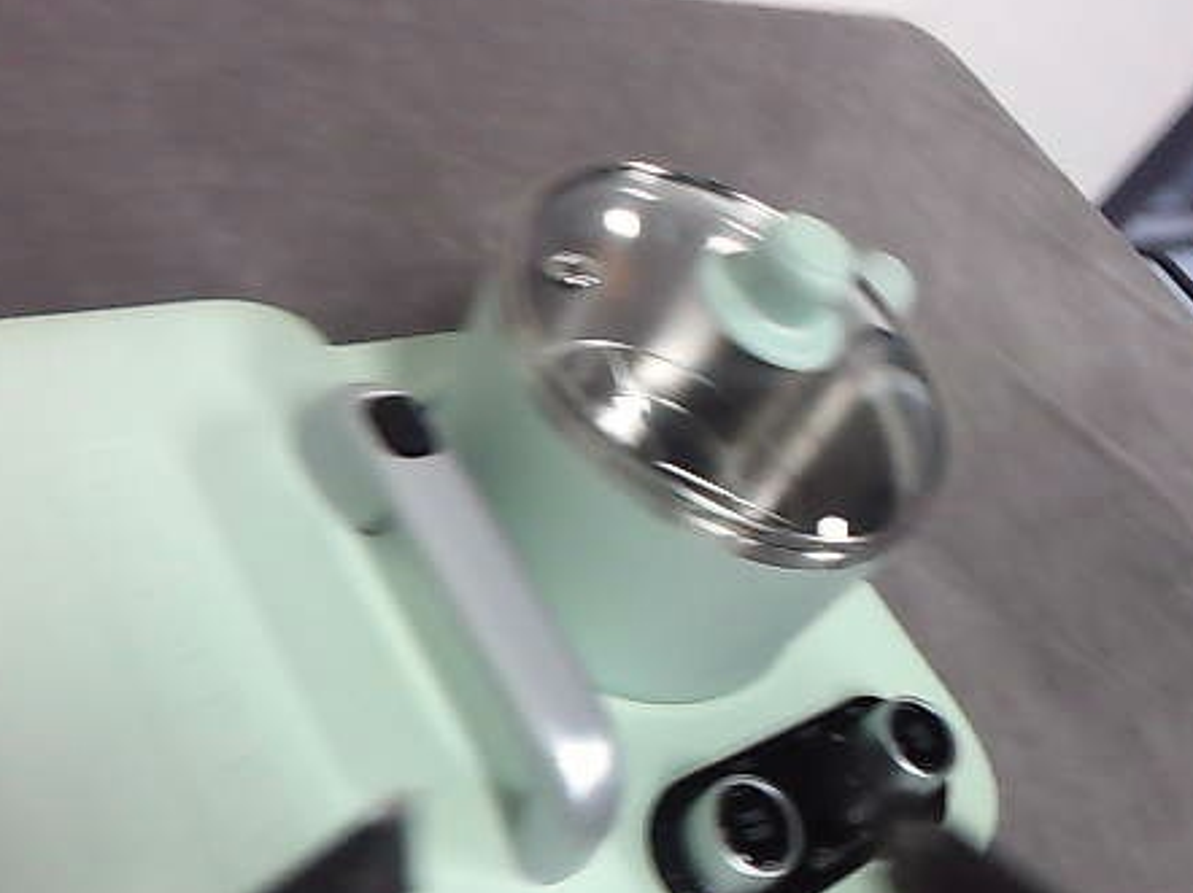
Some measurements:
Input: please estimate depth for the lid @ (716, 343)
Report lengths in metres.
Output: About 0.366 metres.
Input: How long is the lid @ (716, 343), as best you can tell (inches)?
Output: My estimate is 5.8 inches.
